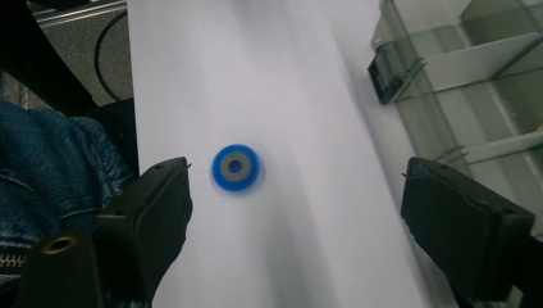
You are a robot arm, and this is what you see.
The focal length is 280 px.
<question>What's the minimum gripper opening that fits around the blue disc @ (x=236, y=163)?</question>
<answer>2.8 cm</answer>
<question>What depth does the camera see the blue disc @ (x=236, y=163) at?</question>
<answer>16.6 cm</answer>
